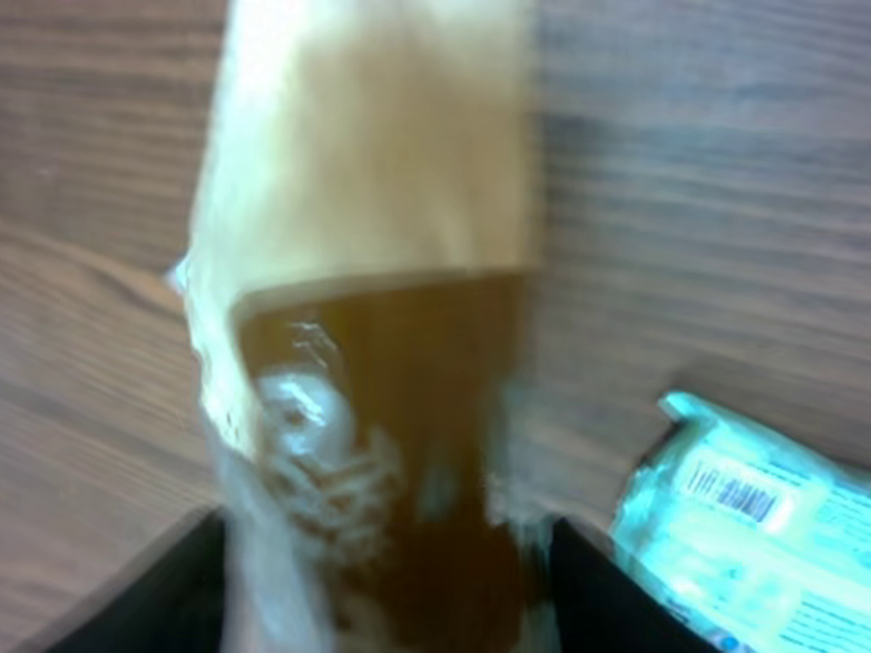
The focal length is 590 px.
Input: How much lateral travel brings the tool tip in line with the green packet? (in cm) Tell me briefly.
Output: 11.4 centimeters to the right or so.
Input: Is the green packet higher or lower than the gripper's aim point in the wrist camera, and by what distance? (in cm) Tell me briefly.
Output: 6.0 centimeters down.
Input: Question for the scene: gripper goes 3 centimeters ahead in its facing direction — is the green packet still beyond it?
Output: yes
